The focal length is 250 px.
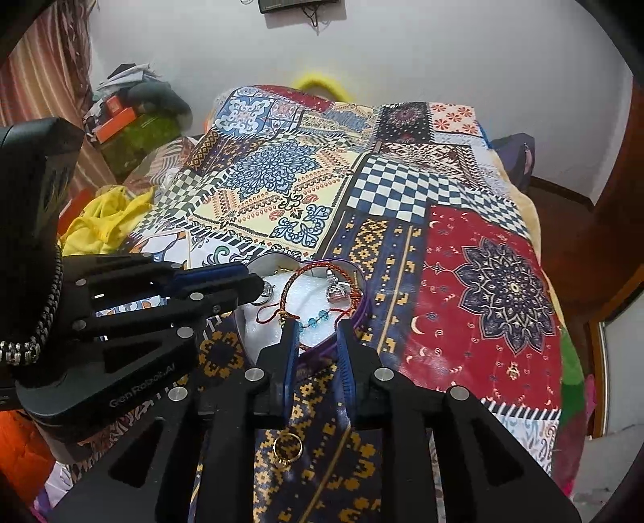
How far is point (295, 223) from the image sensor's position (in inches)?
9.84

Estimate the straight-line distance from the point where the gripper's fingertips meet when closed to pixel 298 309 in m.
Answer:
0.05

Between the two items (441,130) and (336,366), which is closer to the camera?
(336,366)

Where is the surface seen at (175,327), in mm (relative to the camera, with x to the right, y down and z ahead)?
(-59, 26, 91)

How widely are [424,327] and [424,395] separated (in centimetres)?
10.7

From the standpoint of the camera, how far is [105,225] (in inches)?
18.20

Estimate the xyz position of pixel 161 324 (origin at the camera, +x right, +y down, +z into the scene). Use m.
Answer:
(-0.066, 0.025, 0.091)

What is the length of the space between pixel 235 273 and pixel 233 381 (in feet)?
0.28

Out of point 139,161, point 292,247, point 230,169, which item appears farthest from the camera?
point 139,161

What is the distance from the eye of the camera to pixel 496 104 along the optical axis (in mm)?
833

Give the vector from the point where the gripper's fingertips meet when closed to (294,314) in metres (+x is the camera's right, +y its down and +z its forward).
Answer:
(-0.015, -0.002, 0.045)

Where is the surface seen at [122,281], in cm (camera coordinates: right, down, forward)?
(-10.6, 0.8, 10.8)

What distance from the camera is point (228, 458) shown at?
0.145ft

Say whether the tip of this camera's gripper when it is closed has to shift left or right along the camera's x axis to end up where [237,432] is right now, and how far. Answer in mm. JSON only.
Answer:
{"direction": "left", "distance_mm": 21}

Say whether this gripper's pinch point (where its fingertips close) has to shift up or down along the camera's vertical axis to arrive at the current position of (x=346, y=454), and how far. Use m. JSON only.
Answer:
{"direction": "down", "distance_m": 0.078}

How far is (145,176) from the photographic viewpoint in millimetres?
863

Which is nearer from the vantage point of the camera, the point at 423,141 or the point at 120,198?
the point at 423,141

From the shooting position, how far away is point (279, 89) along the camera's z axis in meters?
0.58

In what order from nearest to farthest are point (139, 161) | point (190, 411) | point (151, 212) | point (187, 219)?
point (190, 411) < point (187, 219) < point (151, 212) < point (139, 161)

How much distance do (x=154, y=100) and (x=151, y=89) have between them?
0.278 ft

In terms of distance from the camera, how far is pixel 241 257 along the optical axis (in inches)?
9.54

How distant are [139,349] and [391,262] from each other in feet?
0.63

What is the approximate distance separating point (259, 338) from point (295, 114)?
512 millimetres

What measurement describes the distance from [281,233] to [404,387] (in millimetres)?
200

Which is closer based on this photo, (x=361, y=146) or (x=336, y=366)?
(x=336, y=366)

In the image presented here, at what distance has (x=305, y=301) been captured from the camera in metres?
0.18

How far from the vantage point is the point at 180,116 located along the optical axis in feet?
4.34
